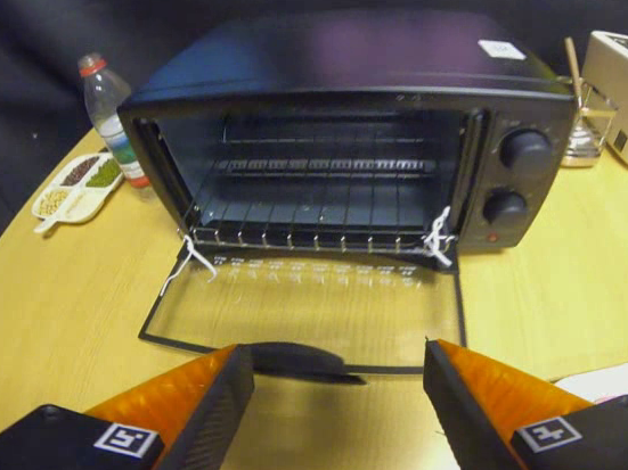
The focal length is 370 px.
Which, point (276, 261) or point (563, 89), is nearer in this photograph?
point (563, 89)

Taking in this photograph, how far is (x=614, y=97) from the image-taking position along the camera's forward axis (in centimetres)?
37.1

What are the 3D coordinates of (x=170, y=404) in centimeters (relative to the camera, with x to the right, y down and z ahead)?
(-4.8, 6.6, 10.2)

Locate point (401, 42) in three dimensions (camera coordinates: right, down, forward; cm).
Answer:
(6.9, -17.6, 25.0)

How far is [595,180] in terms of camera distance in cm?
38.4

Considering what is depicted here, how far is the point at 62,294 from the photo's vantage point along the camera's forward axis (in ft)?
1.184

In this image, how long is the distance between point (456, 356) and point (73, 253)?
1.502 ft

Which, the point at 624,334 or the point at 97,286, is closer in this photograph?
the point at 624,334

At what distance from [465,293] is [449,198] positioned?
11.0 centimetres

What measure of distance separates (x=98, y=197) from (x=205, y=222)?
0.742 ft

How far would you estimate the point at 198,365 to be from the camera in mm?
131

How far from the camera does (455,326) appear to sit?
0.986 feet

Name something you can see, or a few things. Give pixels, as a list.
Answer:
- water bottle (109, 115)
- glass jar (588, 128)
- black toaster oven (355, 128)
- divided snack tray (75, 189)
- wire rack (320, 200)

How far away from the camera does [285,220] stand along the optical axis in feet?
1.108

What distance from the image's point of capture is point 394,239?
0.309m

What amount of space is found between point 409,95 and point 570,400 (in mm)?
195

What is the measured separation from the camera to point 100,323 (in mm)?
331

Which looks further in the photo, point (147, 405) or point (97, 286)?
point (97, 286)
